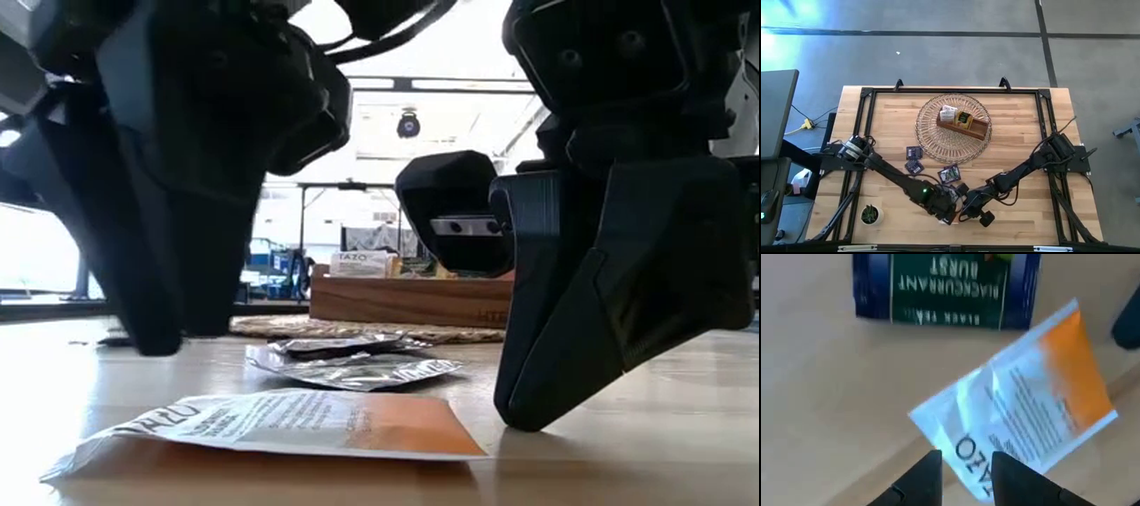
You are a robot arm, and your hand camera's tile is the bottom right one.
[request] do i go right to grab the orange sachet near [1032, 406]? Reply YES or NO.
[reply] YES
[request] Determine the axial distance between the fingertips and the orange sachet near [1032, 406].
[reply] The orange sachet near [1032, 406]: 0.8 inches.
